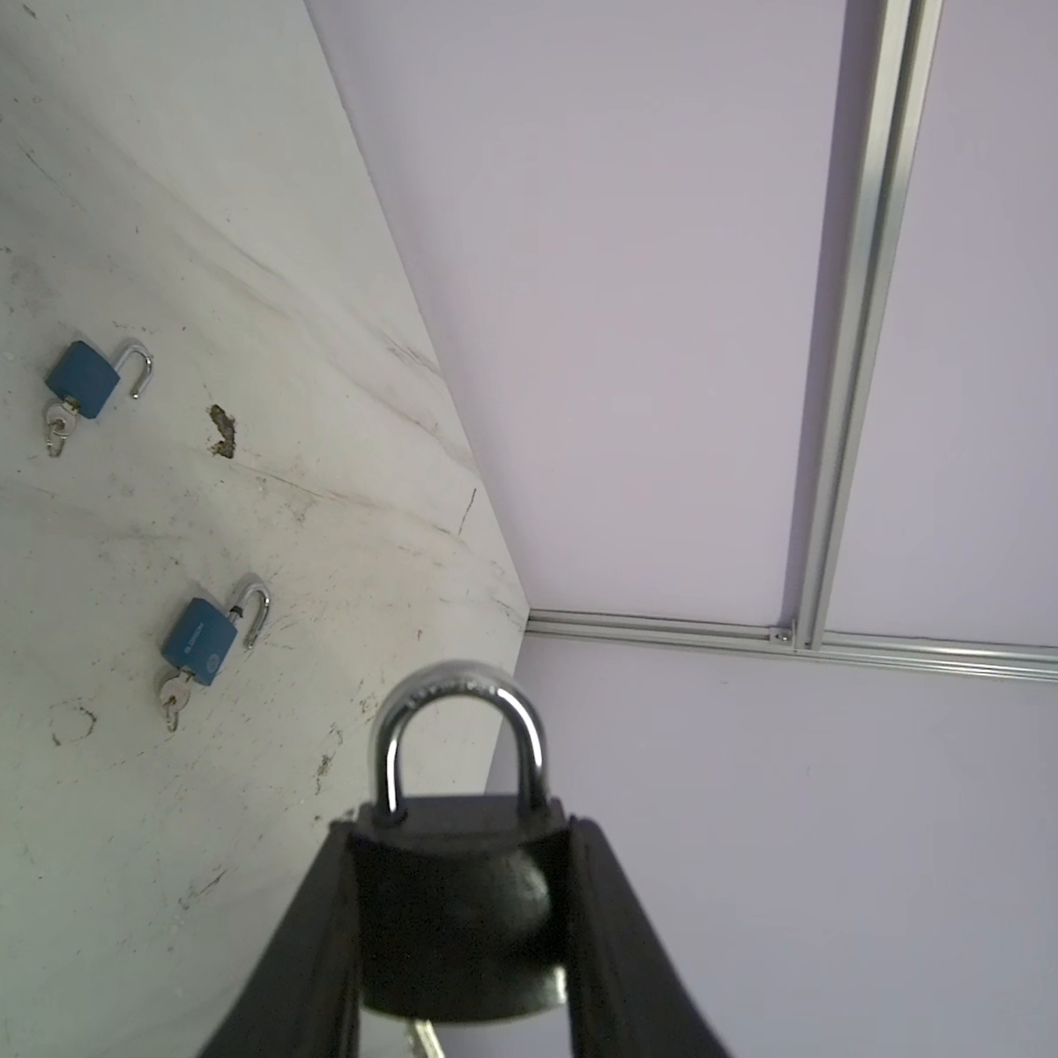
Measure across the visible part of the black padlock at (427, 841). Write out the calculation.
True size ≈ 3.2 cm
Endpoints: (349, 841), (569, 841)
Size in the image = 569 - 349 = 220 px
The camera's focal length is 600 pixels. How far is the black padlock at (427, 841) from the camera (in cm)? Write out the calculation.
Distance from the camera = focal length · true size / size in the image = 600 · 3.2 / 220 = 8.7 cm
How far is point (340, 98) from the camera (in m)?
0.499
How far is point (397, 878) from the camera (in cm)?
8.3
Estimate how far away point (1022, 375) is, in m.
0.488
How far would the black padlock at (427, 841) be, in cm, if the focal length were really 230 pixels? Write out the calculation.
Distance from the camera = focal length · true size / size in the image = 230 · 3.2 / 220 = 3.3 cm
